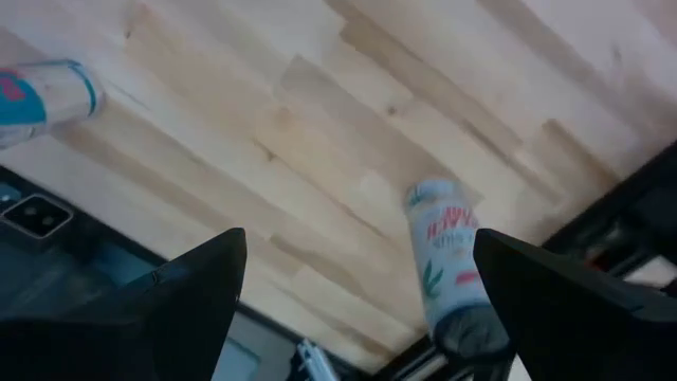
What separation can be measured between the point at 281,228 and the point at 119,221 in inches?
7.13

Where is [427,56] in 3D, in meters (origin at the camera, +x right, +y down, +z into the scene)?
(0.073, -0.105, 0.276)

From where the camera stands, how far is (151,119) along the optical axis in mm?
318

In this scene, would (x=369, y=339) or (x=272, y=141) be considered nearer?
(x=272, y=141)

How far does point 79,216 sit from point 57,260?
0.210 ft

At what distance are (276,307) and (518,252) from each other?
0.370m

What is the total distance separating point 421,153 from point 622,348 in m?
0.261

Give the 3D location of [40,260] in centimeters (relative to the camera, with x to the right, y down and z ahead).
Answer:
(-32.1, 8.0, 36.9)

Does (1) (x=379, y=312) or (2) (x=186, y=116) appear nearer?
(2) (x=186, y=116)

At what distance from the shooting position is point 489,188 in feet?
1.053

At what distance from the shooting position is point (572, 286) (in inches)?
2.70

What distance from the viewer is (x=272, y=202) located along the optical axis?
1.140 ft

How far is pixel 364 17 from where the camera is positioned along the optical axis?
0.875 ft

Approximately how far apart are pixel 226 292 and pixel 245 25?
0.248 metres

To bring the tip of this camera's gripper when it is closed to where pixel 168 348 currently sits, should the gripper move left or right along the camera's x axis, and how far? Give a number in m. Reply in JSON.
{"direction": "left", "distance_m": 0.043}

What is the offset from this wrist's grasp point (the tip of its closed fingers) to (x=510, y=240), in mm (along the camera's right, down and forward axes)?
(37, -4, -16)

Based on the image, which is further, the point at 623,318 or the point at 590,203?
the point at 590,203

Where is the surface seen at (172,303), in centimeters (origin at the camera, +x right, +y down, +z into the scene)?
(-3.1, 2.2, 6.6)

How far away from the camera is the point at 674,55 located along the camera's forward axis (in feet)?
0.849

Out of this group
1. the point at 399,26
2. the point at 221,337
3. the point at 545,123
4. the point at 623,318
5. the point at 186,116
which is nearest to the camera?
the point at 623,318

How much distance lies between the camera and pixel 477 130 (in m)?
0.298

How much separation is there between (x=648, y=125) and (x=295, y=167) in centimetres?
30.4

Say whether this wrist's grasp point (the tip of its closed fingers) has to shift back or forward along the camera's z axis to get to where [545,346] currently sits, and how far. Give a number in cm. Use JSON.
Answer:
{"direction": "back", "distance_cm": 3.2}

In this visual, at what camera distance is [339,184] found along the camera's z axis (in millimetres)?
333

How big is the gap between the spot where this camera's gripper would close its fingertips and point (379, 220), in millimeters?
240

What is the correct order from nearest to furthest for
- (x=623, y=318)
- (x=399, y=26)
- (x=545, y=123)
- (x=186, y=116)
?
(x=623, y=318) < (x=399, y=26) < (x=545, y=123) < (x=186, y=116)

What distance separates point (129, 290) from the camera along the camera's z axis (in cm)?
6.6
